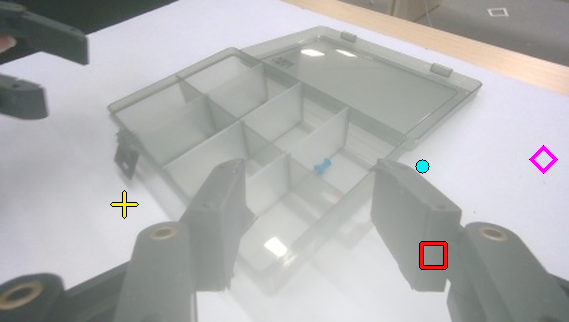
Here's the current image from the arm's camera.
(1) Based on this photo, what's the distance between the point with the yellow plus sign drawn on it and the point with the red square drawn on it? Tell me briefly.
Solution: Around 22 centimetres.
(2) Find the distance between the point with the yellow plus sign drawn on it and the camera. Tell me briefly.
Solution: Its depth is about 22 centimetres.
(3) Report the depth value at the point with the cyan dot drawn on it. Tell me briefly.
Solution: 23 centimetres from the camera.
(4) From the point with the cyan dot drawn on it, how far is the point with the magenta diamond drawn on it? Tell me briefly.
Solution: Best guess: 9 centimetres.
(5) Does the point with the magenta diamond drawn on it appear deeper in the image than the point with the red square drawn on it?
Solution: Yes.
